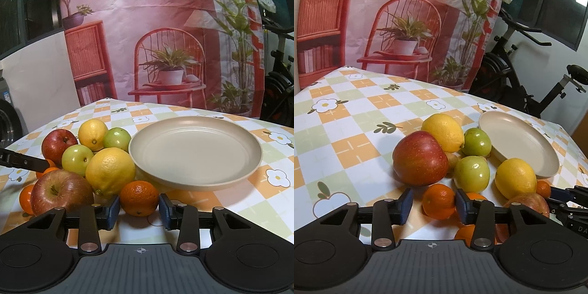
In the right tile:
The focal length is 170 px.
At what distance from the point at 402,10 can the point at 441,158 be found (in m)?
0.800

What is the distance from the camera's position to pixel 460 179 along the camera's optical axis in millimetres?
190

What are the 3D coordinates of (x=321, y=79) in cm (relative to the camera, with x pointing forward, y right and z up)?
(35.1, -32.4, 18.9)

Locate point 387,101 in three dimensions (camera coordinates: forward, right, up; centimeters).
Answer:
(33.4, -11.1, 9.7)

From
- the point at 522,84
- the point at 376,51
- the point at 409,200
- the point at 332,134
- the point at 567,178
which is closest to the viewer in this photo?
the point at 409,200

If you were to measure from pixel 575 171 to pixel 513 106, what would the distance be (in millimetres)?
1036

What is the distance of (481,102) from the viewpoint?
1.562 ft

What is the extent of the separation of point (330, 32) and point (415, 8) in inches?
16.52

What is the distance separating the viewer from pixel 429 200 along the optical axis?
0.519ft

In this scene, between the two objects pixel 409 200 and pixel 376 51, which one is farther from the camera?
pixel 376 51

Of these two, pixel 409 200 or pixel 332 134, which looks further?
pixel 332 134

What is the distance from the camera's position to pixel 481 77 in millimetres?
1352

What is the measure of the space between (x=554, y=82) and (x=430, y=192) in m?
1.523

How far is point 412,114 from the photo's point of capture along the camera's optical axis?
12.52 inches

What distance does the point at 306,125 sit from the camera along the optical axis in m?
0.218

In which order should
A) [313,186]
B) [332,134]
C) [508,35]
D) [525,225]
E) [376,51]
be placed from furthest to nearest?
[508,35] > [376,51] > [332,134] > [313,186] > [525,225]

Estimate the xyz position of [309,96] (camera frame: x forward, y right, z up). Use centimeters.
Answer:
(28.0, -28.8, 11.7)

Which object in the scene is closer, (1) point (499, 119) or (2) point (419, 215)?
(2) point (419, 215)

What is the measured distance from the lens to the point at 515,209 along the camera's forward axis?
88 mm

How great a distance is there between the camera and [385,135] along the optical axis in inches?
10.02

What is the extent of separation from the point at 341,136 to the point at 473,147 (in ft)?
0.653

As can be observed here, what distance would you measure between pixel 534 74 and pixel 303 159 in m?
1.640

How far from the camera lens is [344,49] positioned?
1.796 ft
